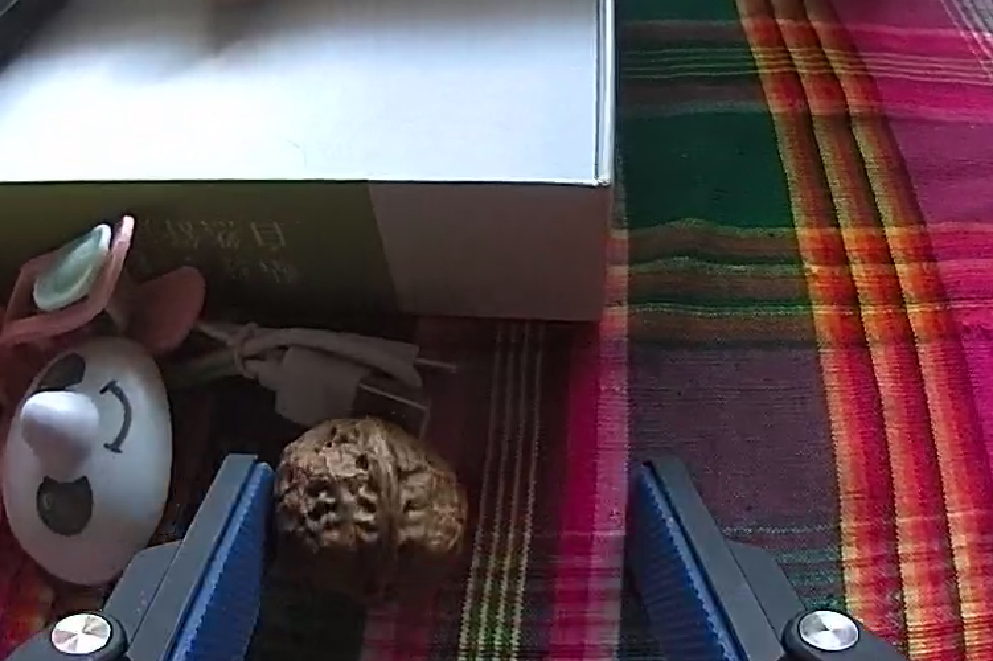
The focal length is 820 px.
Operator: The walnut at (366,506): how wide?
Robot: 28 mm
